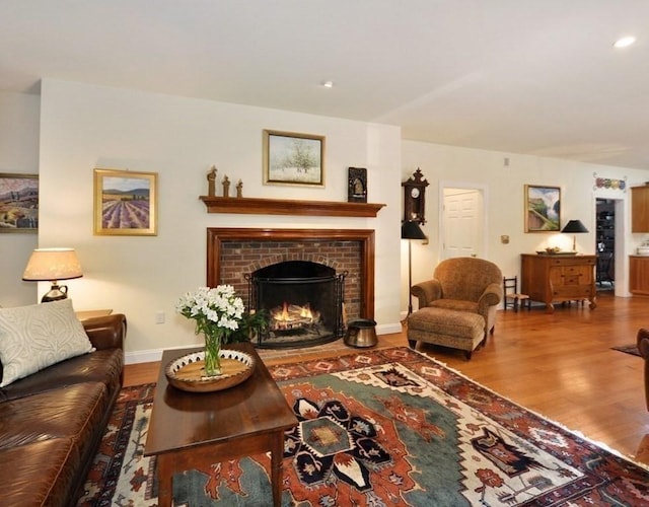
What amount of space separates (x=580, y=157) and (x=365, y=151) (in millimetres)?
4330

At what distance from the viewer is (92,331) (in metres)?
2.35

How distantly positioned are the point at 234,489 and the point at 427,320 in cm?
242

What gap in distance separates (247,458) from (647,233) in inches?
345

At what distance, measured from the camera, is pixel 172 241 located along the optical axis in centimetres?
340

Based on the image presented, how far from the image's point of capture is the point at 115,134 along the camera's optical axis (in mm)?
3197

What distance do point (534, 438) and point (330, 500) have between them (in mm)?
1288

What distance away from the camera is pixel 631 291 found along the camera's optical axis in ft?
22.5

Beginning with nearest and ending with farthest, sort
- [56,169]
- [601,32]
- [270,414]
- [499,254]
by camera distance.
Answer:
[270,414], [601,32], [56,169], [499,254]

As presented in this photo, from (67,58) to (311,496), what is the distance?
11.2ft

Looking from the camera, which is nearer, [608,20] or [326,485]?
[326,485]

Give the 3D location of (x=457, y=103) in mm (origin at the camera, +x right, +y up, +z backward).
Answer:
(1369, 1536, -3549)

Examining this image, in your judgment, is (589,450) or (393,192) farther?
(393,192)

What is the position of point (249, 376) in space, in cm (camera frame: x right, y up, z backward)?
(-38, -62, -174)

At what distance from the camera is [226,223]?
3557mm

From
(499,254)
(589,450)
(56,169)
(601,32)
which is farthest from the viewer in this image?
(499,254)

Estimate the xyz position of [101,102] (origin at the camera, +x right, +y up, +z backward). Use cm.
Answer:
(-203, 137, -315)

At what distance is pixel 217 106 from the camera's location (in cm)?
352

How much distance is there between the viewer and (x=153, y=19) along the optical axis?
2.20 metres

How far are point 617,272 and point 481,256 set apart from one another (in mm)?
3815

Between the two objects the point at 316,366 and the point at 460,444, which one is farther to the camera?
the point at 316,366

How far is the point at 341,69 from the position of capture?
284 centimetres

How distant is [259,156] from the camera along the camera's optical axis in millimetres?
3676
